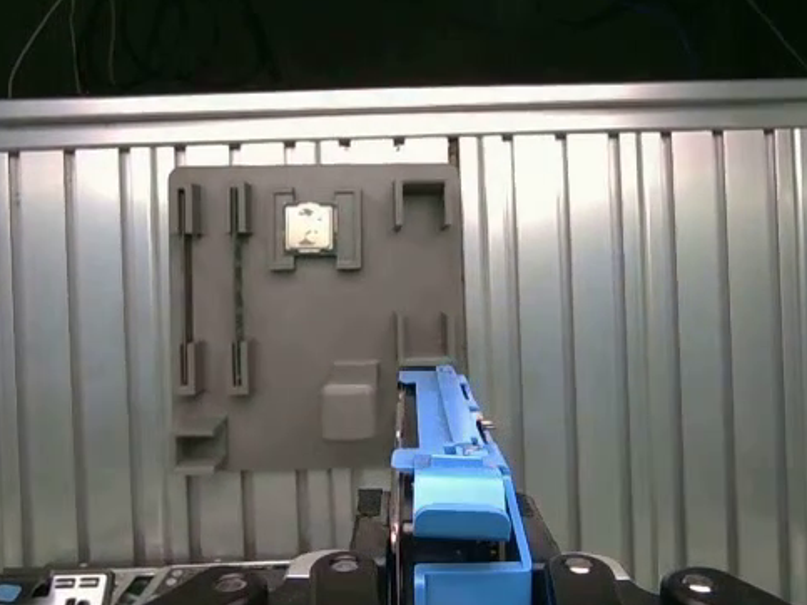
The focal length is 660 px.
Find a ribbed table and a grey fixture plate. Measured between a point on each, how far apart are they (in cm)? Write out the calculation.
Ribbed table: pixel (710, 355), depth ≈ 49.5 cm
Grey fixture plate: pixel (319, 313), depth ≈ 47.1 cm
Gap in the image plane ≈ 29.2 cm
Depth gap = 49.5 − 47.1 = 2.4 cm
Distance = √(gap in the image plane² + depth gap²) = √(29.2² + 2.4²) = 29.3 cm
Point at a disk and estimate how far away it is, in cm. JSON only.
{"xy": [448, 438], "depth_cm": 15.9}
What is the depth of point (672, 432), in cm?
49.3
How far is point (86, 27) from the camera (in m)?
1.30
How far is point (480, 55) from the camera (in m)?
1.33
